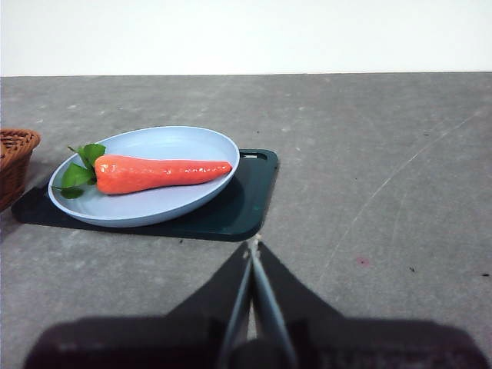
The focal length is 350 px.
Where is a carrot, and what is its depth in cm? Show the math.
Pixel: (121, 174)
Endpoints: (96, 174), (224, 174)
Apparent size = 224 − 96 = 128 px
Actual size ≈ 12.9 cm
Distance = focal length × actual size / apparent size = 350 × 12.9 / 128 = 35.3 cm
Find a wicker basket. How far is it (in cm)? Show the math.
Pixel: (19, 142)
Endpoints: (20, 129), (20, 195)
Apparent size = 195 − 129 = 66 px
Actual size ≈ 7.6 cm
Distance = focal length × actual size / apparent size = 350 × 7.6 / 66 = 40.3 cm
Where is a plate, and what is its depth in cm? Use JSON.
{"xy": [93, 209], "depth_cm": 35.4}
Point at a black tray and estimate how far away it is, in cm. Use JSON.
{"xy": [231, 217], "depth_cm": 33.3}
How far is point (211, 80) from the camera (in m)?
0.742
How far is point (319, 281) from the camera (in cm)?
27.0
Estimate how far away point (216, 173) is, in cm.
37.2
